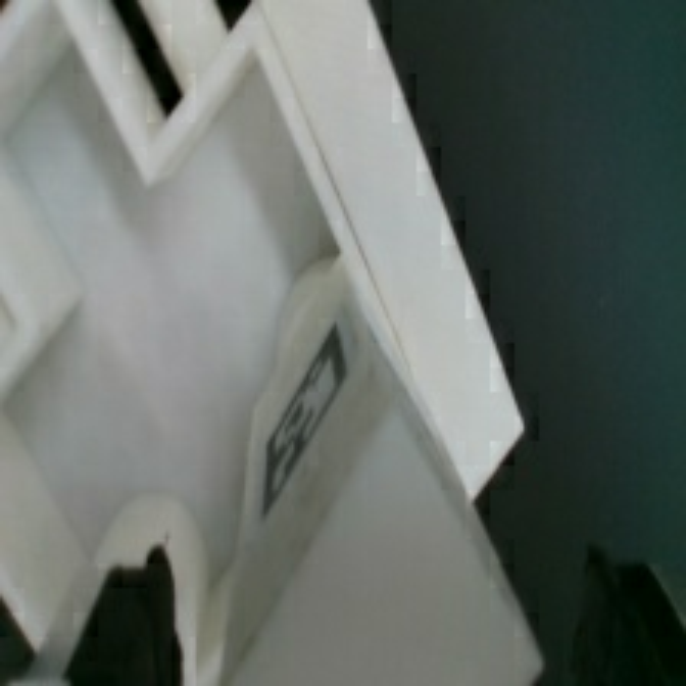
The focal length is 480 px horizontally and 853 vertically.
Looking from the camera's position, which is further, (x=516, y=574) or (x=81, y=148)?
(x=516, y=574)

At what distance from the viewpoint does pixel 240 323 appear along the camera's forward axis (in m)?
0.149

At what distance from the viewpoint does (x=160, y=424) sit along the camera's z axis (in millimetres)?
150

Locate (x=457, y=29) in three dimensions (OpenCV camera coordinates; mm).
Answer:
(33, -52, 146)

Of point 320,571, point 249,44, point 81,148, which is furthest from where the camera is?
point 81,148

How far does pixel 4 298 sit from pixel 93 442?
4.0 centimetres

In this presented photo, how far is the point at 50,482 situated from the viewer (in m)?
0.148

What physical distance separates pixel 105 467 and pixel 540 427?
0.466 feet

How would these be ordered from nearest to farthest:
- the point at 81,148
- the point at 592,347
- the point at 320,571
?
the point at 320,571
the point at 81,148
the point at 592,347

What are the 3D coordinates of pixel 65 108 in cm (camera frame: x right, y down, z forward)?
(-7.9, -3.6, 13.5)

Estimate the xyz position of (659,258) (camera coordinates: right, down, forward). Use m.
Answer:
(0.106, -0.015, 0.164)

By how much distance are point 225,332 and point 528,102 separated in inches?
4.04

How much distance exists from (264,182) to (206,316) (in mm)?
29

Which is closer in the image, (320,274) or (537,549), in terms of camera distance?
(320,274)

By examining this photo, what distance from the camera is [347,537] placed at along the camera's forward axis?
0.061 m

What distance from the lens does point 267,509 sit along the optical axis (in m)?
0.082

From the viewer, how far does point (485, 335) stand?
13.1 centimetres

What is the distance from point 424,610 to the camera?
0.209 feet

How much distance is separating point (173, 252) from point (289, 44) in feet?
0.176

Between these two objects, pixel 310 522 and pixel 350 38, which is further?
pixel 350 38

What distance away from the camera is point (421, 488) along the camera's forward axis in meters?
0.061

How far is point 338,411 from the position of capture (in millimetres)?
76
